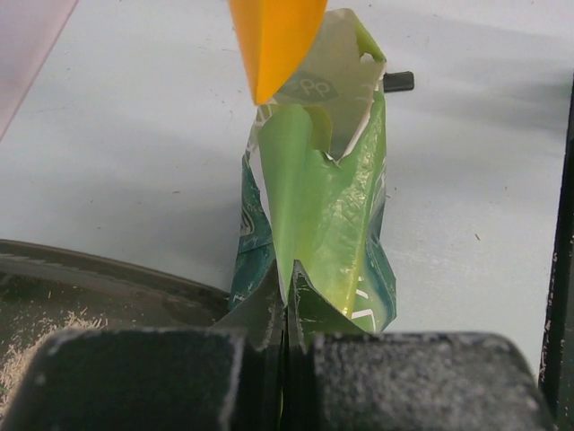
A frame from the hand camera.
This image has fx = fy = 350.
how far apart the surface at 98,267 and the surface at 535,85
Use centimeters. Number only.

54.1

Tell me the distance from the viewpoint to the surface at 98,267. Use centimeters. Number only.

34.3

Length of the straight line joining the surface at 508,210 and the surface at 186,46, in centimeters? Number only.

46.7

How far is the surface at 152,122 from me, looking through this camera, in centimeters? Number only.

46.0

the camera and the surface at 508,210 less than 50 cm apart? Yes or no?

yes

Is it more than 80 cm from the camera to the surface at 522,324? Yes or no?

no

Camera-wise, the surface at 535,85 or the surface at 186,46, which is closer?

surface at 535,85

